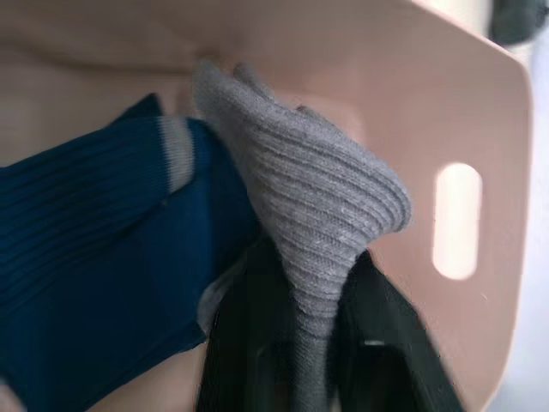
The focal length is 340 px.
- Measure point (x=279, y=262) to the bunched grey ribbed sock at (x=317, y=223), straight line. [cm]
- 1.1cm
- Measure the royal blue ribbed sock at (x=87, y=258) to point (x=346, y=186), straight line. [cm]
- 8.2cm
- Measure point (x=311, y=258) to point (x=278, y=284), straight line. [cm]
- 0.8cm
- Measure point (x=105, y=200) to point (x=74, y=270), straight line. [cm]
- 2.3cm
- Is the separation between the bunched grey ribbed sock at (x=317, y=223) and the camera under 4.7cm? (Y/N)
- N
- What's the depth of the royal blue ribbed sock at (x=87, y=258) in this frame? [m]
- 0.101m
